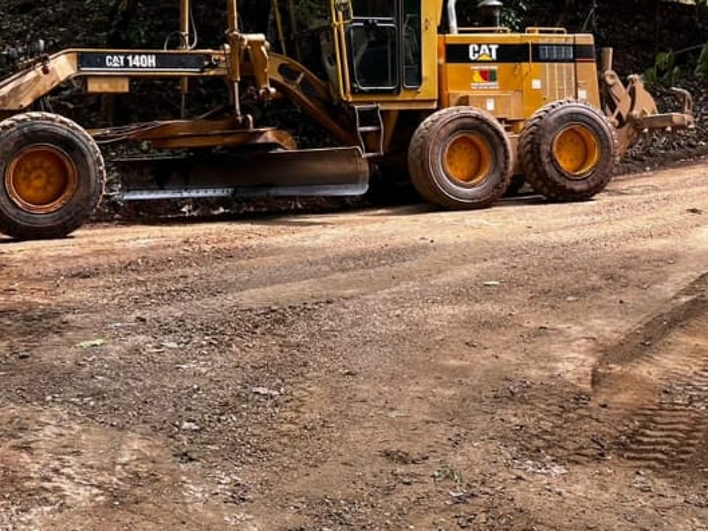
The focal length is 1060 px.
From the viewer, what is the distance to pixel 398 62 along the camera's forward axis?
1106cm

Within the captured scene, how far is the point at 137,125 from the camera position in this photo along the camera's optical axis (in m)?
10.1

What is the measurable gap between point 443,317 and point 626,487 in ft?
7.04

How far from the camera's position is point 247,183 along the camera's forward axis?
34.7 feet

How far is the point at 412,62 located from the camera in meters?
11.1

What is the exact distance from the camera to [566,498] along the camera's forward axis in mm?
3965

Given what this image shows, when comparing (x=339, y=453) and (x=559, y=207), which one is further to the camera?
(x=559, y=207)

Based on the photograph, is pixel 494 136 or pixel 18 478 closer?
pixel 18 478

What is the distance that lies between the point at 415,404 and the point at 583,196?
711cm

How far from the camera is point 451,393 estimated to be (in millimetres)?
4916

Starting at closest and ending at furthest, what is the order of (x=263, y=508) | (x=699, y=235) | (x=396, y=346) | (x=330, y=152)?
1. (x=263, y=508)
2. (x=396, y=346)
3. (x=699, y=235)
4. (x=330, y=152)

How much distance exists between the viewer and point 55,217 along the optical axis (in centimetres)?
906

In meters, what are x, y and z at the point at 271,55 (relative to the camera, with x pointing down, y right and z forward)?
(-2.14, -0.84, 10.65)

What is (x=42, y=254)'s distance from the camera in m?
8.09

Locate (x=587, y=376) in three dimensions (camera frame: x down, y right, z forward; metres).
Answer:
(0.52, 1.12, 5.22)

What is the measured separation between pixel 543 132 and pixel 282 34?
3079 mm

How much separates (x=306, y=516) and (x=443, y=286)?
330 cm

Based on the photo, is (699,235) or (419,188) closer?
(699,235)

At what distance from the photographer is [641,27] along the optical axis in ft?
69.2

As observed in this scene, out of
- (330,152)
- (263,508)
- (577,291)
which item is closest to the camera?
(263,508)

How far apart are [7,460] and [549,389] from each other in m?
2.42

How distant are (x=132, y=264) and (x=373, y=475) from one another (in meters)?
4.01

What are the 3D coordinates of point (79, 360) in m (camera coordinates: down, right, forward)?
(0.45, -1.34, 5.23)
